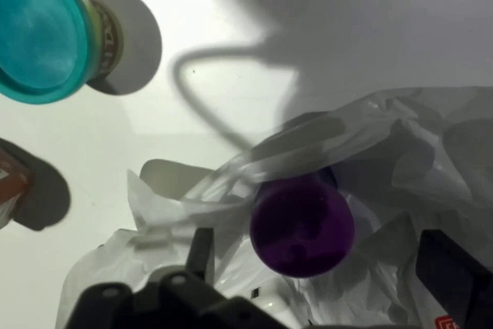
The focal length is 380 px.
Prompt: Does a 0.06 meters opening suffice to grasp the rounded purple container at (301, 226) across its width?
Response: yes

